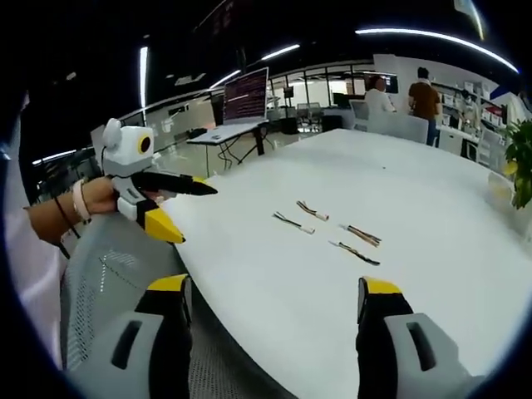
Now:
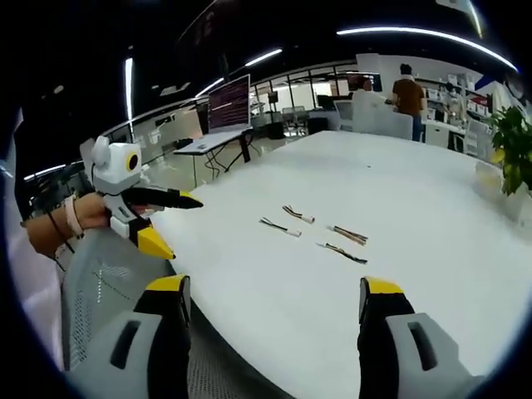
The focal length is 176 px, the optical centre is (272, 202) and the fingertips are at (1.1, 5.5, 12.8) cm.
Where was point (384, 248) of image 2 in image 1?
[395, 249]
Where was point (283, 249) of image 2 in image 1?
[294, 246]
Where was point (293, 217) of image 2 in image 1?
[307, 213]
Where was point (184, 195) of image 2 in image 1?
[197, 181]
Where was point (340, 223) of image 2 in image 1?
[355, 224]
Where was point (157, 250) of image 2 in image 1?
[165, 233]
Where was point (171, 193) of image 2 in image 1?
[184, 178]
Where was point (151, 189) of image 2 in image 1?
[163, 174]
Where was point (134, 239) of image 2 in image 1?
[141, 222]
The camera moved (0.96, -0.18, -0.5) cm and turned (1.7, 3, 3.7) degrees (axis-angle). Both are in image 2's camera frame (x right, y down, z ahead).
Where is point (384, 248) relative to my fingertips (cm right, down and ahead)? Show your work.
Match in image 1: (395, 249)
Lens distortion: too large to triangulate
Depth ≈ 24.4 cm
Right of the camera ≈ 18.8 cm
Down from the camera ≈ 7.9 cm
Offset = (right, down, depth) - fingertips = (18.8, 7.9, 24.4) - (1.1, 5.5, 12.8) = (17.7, 2.4, 11.6) cm
Is that point where the fingertips would close? no
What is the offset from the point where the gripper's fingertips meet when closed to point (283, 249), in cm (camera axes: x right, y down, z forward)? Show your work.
Match in image 1: (294, 246)
Lens distortion: small
With the camera's turn undone = (294, 246) rotated by (-1.7, -3, -3.7) degrees = (288, 250)
Disparity in x = 288 - 283 = 5 px, too small to triangulate
Depth ≈ 29.5 cm
Right of the camera ≈ 1.8 cm
Down from the camera ≈ 8.2 cm
Offset = (right, down, depth) - fingertips = (1.8, 8.2, 29.5) - (1.1, 5.5, 12.8) = (0.7, 2.7, 16.7) cm
Is that point where the fingertips would close? no
